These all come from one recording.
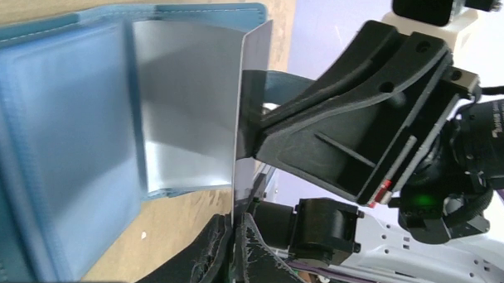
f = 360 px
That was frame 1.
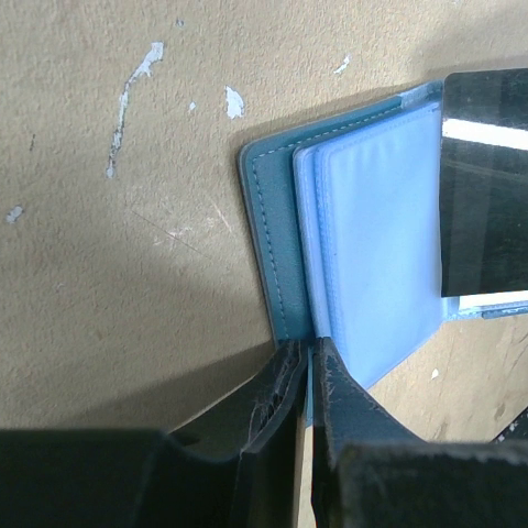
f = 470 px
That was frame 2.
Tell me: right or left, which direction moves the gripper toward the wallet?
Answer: right
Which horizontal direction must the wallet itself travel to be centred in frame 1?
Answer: right
